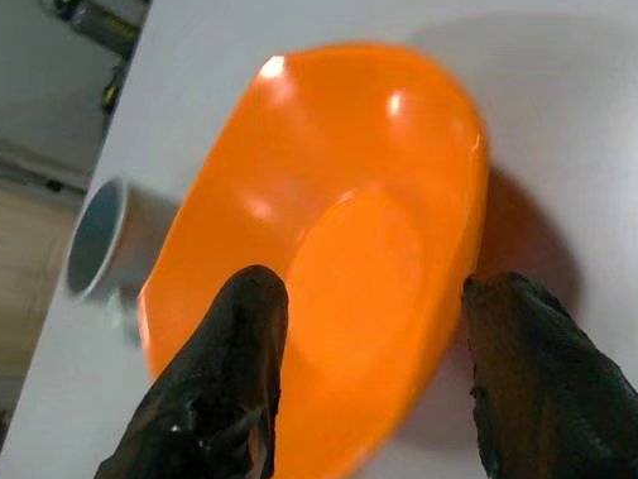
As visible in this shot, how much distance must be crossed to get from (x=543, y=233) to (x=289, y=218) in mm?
142

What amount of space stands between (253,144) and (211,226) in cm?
5.2

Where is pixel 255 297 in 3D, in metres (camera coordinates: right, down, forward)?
(-0.010, 0.010, 0.085)

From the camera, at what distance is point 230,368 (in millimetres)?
69

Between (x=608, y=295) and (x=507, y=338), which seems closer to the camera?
(x=507, y=338)

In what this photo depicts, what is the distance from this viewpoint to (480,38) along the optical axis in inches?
9.92

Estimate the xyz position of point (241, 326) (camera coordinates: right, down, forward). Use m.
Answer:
(-0.011, 0.013, 0.077)

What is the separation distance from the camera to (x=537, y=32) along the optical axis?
0.227 metres

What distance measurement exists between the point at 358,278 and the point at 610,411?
192 millimetres

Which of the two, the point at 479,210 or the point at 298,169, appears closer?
the point at 479,210

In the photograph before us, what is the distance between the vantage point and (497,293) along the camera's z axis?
0.089 metres

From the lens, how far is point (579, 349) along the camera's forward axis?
71 mm

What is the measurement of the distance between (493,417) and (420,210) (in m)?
0.160

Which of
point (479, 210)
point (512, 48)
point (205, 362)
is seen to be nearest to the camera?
point (205, 362)

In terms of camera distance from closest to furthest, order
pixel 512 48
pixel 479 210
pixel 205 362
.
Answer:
1. pixel 205 362
2. pixel 479 210
3. pixel 512 48

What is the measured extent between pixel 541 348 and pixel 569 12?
200 mm

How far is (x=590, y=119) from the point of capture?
0.196 m

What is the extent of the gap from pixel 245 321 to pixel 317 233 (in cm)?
21.1

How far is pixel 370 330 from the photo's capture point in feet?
0.773

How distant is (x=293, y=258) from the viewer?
0.294 metres

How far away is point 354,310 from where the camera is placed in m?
0.249

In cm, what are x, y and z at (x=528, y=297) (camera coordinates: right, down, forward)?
(3.4, 1.0, 8.3)

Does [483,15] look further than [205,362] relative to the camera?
Yes
